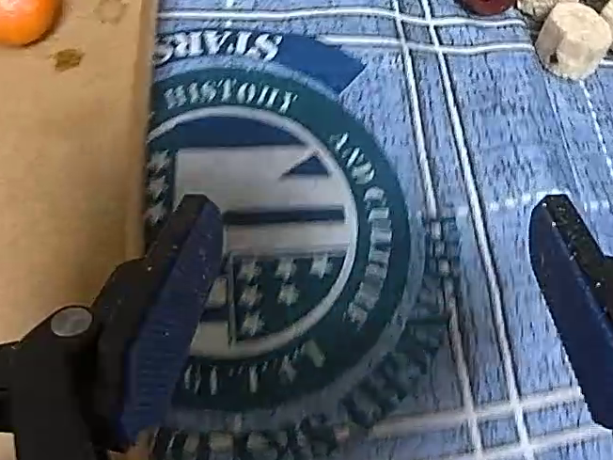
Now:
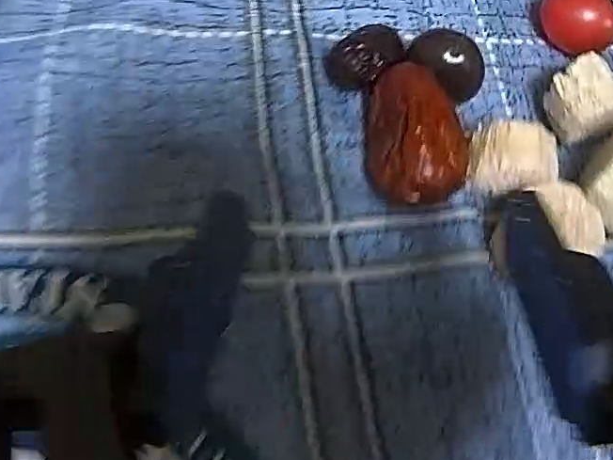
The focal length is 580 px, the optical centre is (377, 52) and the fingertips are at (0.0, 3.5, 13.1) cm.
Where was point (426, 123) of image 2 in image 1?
out of view
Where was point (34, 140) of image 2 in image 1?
out of view
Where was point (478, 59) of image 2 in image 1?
out of view
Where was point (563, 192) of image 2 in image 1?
[583, 8]
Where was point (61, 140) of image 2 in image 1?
out of view
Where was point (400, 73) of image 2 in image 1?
out of view
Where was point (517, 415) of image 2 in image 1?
[560, 145]
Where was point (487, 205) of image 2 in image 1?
[531, 21]
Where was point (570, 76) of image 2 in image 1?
out of view
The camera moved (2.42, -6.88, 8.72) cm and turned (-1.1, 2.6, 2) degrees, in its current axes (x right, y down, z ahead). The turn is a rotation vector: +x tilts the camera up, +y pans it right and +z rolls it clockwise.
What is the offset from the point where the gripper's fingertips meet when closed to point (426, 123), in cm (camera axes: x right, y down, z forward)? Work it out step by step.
Same point in image 1: out of view, so can't triangulate
Depth by eye ≈ 16.1 cm
Right of the camera = (x - centre x) * depth / focal length = (426 - 377) * 16.1 / 580 = 1.4 cm
Down from the camera = (y - centre y) * depth / focal length = (123 - 52) * 16.1 / 580 = 2.0 cm
Offset = (right, down, depth) - fingertips = (1.4, 2.0, 16.1) - (0.0, 3.5, 13.1) = (1.4, -1.5, 3.0) cm
Would closing now pinch that exact spot? no
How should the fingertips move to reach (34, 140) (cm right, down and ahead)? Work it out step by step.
Same point in image 1: out of view, so can't triangulate
Depth by eye ≈ 14.9 cm
Right of the camera ≈ -10.2 cm
Down from the camera ≈ 2.6 cm
Offset = (right, down, depth) - fingertips = (-10.2, 2.6, 14.9) - (0.0, 3.5, 13.1) = (-10.2, -0.9, 1.8) cm
Would closing now pinch that exact spot? no
